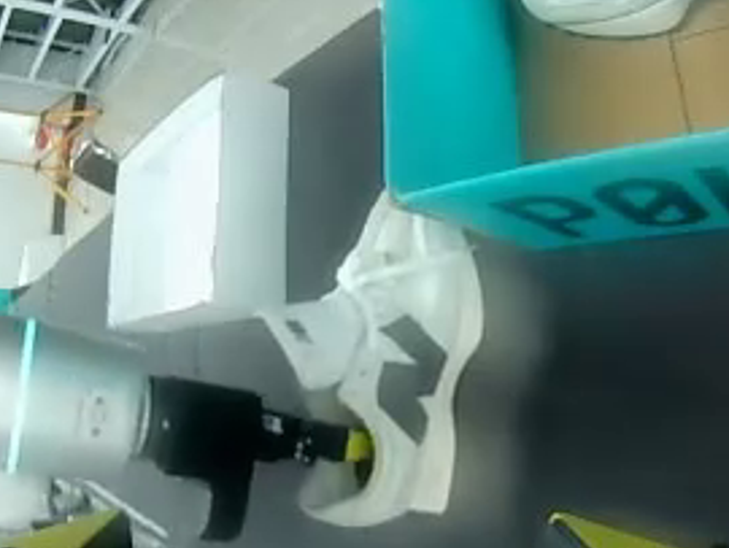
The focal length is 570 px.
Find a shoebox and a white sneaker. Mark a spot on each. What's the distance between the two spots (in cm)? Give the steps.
Shoebox: at (692, 114), depth ≈ 32.0 cm
White sneaker: at (392, 338), depth ≈ 43.8 cm
Offset across the image ≈ 25.3 cm
Depth offset = 43.8 - 32.0 = 11.8 cm
Straight-line distance = √(offset across the image² + depth offset²) = √(25.3² + 11.8²) = 27.9 cm
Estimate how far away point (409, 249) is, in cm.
44.7
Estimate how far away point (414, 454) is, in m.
0.45
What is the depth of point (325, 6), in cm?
197.8
